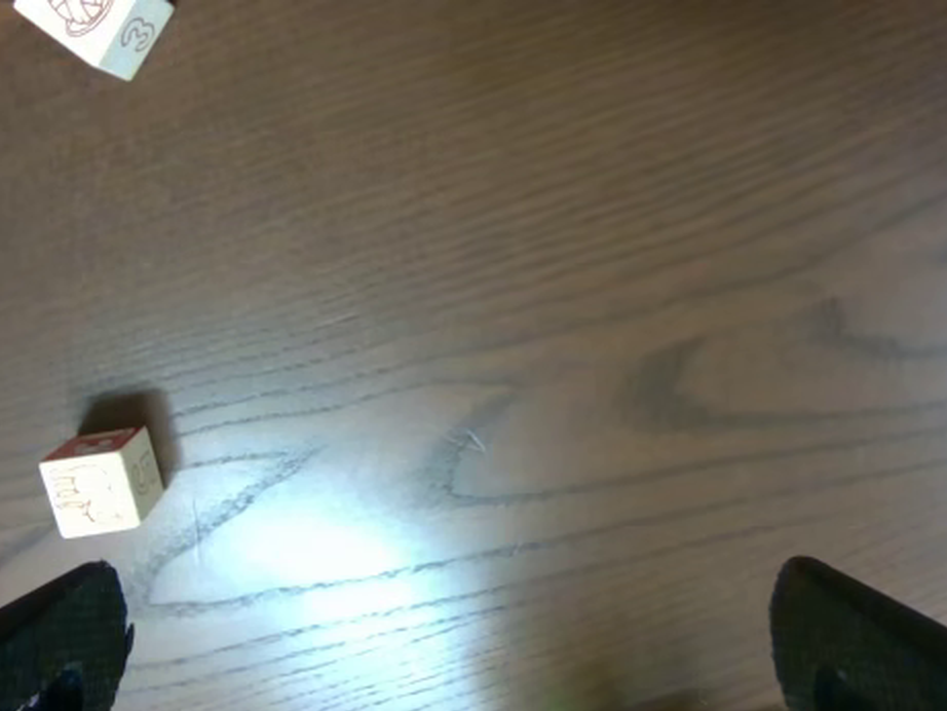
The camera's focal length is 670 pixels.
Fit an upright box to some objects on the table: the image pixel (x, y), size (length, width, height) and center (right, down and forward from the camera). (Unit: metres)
- small white cube: [109, 481]; [0.034, 0.033, 0.031]; [-0.138, 0.045, 0.246] m

